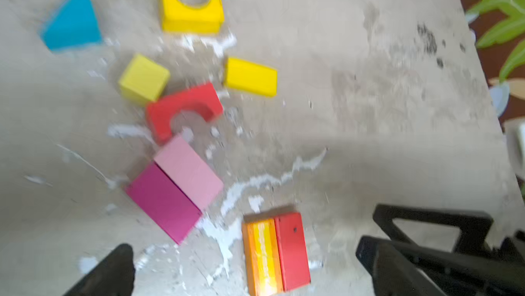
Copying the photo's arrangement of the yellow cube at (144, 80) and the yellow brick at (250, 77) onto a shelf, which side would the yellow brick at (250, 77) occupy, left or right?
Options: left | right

right

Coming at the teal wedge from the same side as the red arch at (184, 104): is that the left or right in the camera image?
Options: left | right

right

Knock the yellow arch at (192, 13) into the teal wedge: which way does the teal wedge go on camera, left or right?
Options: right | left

left

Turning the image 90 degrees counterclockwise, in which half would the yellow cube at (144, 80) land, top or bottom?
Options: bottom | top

bottom

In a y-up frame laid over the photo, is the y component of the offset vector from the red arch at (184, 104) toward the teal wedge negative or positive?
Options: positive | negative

positive

